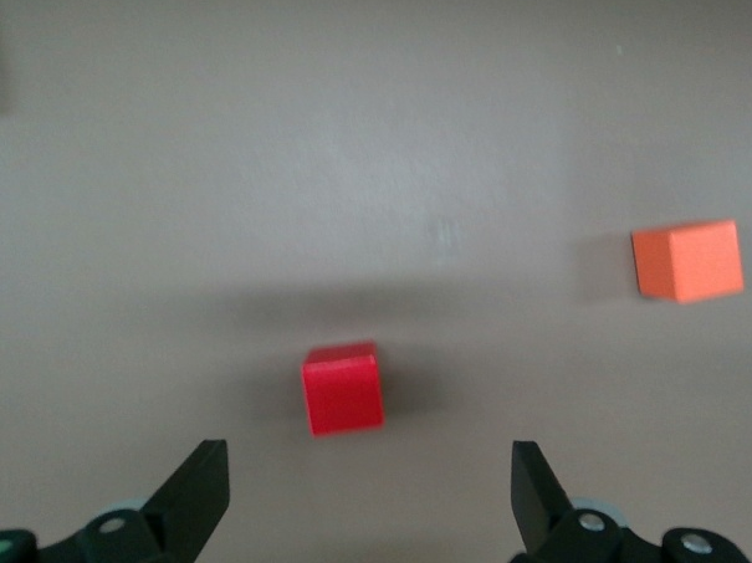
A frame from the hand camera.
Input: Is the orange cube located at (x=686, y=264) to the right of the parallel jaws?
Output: yep
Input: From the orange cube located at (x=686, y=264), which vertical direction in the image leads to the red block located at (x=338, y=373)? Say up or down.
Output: down
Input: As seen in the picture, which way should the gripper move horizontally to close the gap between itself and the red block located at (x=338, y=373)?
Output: left
